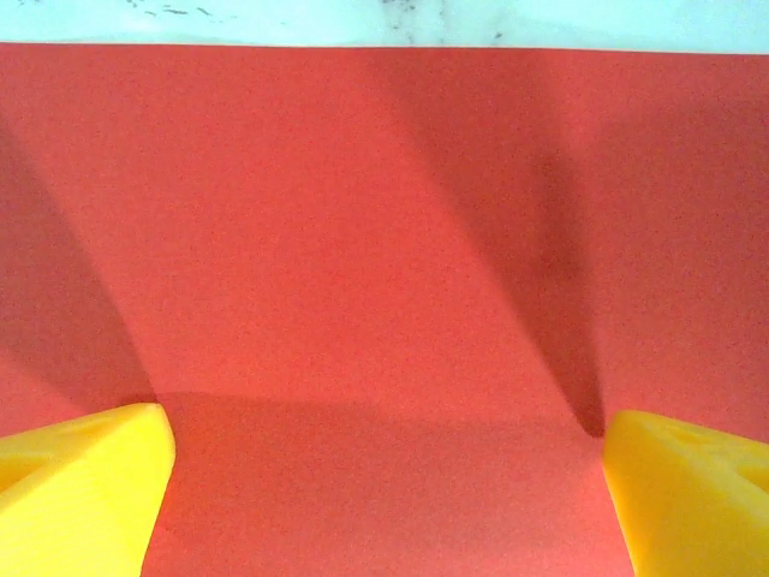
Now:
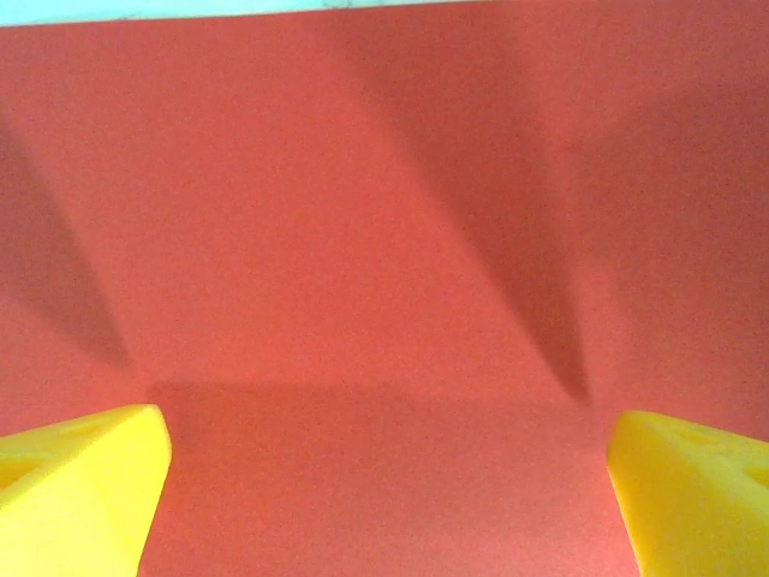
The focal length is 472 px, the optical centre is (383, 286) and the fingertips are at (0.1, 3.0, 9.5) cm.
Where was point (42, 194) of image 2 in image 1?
[44, 198]
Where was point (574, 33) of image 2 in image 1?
[606, 78]
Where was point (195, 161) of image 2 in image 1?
[207, 177]
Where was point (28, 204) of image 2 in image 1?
[29, 211]
